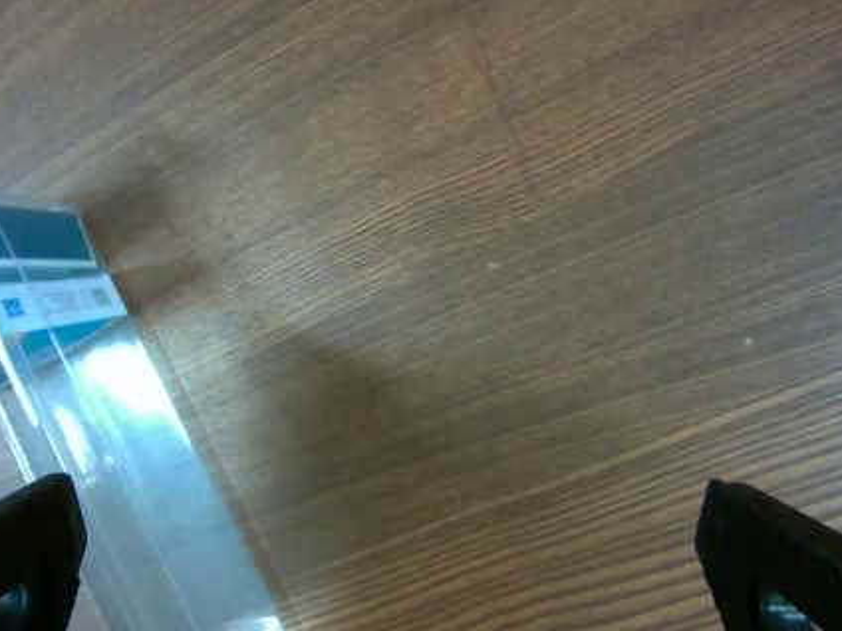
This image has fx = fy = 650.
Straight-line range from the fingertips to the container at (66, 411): 27.2 cm.
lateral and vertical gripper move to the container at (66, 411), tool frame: Left 16.6 cm, down 11.9 cm.
